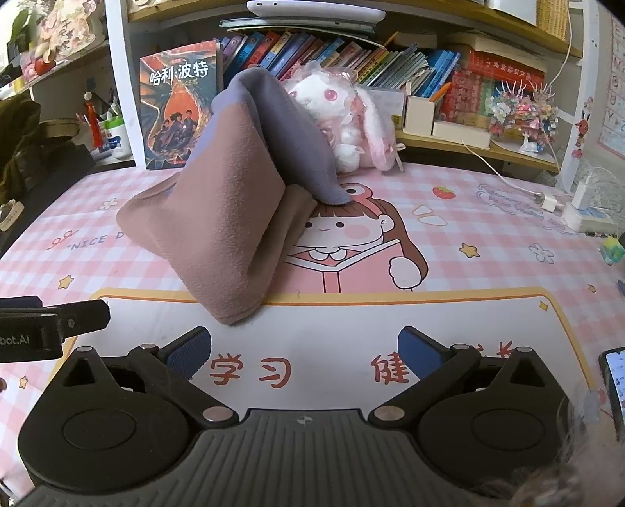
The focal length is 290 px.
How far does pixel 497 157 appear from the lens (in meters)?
0.454

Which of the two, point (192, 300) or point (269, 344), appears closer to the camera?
point (269, 344)

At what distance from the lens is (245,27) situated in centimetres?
38.3

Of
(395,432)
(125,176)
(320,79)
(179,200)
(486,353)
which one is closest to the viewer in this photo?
(395,432)

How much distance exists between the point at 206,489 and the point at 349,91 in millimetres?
438

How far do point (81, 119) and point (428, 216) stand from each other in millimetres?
888

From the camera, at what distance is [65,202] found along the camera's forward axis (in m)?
0.436

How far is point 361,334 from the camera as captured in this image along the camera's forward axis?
22.1 cm

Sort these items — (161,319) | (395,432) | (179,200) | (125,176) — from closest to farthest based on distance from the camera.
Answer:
(395,432)
(161,319)
(179,200)
(125,176)

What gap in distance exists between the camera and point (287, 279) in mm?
269

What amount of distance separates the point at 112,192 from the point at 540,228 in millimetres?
714

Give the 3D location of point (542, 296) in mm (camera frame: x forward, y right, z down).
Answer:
(234, 259, 40)

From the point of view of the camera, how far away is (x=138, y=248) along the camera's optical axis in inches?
12.29

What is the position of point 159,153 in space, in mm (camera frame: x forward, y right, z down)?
(472, -265, -199)

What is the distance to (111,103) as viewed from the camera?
588 millimetres

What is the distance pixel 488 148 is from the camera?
45.1cm

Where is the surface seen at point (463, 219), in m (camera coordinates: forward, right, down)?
(0.342, 0.214, -0.054)

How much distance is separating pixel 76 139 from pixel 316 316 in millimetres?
764

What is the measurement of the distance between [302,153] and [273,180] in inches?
2.74

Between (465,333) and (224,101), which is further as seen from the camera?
(224,101)

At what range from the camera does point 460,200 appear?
0.379 meters

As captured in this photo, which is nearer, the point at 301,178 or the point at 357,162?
the point at 301,178

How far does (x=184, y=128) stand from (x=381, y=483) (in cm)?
52.6
